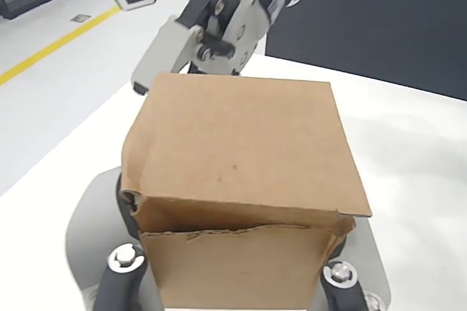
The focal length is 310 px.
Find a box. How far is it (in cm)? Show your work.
Position in the image: (242, 182)
Endpoints: (122, 190), (364, 193)
Span in pixels = √((364 − 122)² + (193 − 190)²) = 242 px
Physical span ≈ 7.9 cm
Distance from the camera = focal length × physical span ÷ span in pixels = 310 × 7.9 ÷ 242 = 10.1 cm
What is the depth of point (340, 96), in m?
0.50
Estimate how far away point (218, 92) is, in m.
0.14
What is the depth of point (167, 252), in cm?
10.6
